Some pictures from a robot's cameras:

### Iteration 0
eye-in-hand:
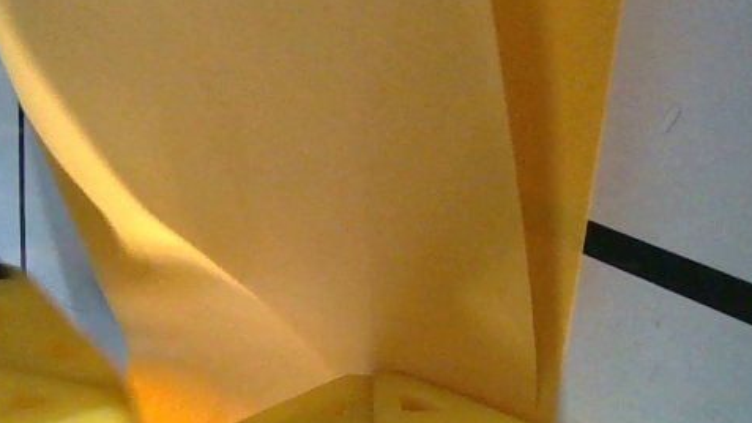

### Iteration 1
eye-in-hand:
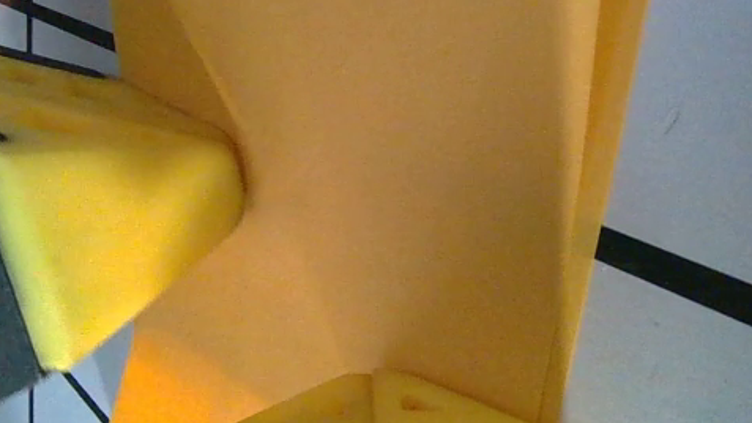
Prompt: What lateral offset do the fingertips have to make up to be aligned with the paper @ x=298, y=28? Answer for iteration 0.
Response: Measured left/right from the fingertips, the paper @ x=298, y=28 sits 1.1 cm to the left.

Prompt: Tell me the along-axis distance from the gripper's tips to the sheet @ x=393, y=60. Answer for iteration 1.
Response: The approach-axis offset between the TCP and the sheet @ x=393, y=60 is 0.9 cm.


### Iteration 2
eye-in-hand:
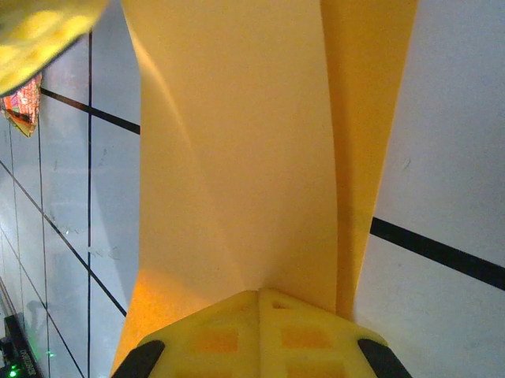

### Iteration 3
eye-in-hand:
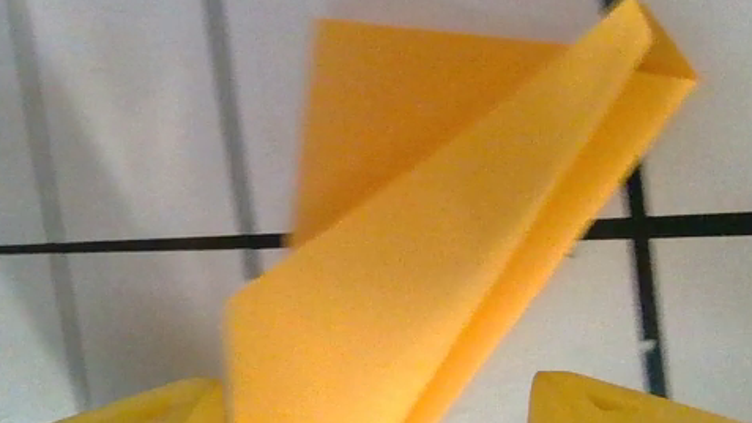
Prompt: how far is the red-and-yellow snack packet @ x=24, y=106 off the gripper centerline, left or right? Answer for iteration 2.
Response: The side-to-side move that centers the gripper on the red-and-yellow snack packet @ x=24, y=106 is 15.6 cm to the left.

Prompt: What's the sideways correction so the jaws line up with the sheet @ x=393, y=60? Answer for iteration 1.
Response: To line the gripper up with the sheet @ x=393, y=60, it needs to move 0.2 cm to the right.

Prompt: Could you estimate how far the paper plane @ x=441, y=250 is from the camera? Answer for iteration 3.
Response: The range from the camera to the paper plane @ x=441, y=250 is 12.7 cm.

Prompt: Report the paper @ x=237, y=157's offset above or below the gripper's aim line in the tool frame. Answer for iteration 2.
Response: For the arm to point straight at the paper @ x=237, y=157, its up/down shift in the gripper's own frame is 4.1 cm up.

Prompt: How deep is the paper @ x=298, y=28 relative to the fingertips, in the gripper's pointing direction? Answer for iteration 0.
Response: The paper @ x=298, y=28 lies ahead of the gripper tips, along the gripper axis, by 2.1 cm.

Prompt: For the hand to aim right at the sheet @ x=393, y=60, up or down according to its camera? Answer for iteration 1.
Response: In the gripper's camera frame, the direction toward the sheet @ x=393, y=60 is up.

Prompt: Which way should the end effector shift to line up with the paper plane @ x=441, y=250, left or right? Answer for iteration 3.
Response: Aligning the TCP with the paper plane @ x=441, y=250 requires a shift to the right.

